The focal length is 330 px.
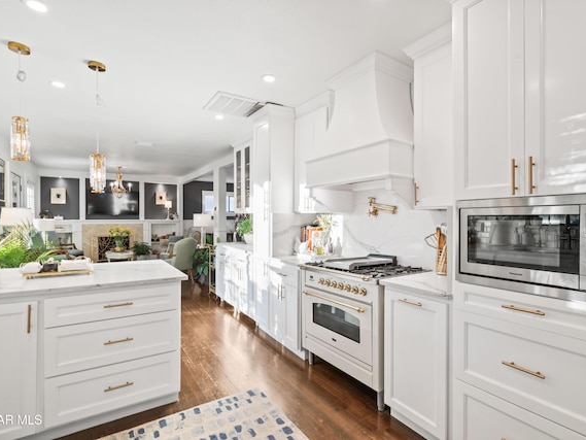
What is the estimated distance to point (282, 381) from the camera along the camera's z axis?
2.71m

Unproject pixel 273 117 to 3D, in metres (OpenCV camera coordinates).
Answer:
(-0.22, -1.14, 3.65)

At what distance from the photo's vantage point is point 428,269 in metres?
2.62

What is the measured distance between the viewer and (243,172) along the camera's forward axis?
15.8 ft

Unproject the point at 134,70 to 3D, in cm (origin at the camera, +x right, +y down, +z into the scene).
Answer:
(-132, -125, 274)

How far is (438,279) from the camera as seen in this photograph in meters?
2.21

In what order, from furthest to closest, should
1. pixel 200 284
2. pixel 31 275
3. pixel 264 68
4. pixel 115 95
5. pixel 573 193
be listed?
pixel 200 284 → pixel 115 95 → pixel 264 68 → pixel 31 275 → pixel 573 193

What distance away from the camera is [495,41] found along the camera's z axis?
5.24 ft

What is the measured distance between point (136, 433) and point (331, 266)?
1.75 m

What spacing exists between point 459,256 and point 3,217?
16.9 feet

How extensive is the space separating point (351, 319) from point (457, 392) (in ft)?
2.93

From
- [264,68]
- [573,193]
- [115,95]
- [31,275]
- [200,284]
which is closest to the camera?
[573,193]

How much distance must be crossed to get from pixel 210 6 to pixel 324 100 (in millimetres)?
1548

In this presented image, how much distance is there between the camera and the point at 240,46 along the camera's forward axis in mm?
2358

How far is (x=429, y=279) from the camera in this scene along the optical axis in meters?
2.20

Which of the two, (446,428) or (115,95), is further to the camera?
(115,95)

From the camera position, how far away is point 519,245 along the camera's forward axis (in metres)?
1.54

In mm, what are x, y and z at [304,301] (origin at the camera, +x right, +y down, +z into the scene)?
(110, 767, 3067)

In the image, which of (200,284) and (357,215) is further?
(200,284)

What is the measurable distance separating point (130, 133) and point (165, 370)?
3.84 meters

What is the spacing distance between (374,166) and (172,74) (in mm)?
1891

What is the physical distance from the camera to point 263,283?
3796 millimetres

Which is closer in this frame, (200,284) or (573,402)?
(573,402)
